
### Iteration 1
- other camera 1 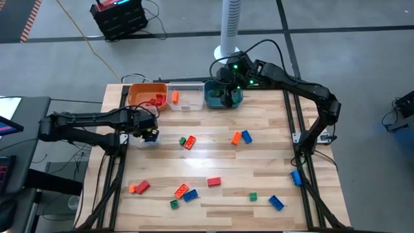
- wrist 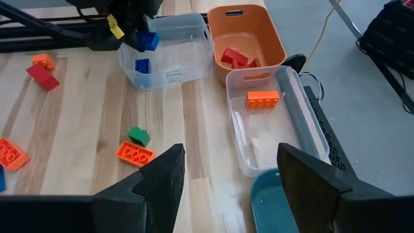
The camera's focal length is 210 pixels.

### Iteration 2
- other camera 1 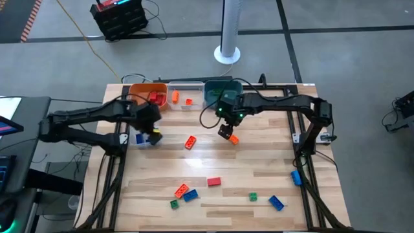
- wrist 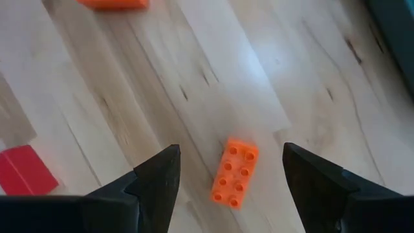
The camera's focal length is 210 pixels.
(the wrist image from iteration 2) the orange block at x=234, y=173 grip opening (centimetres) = 3
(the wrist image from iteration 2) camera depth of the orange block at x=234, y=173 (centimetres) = 20
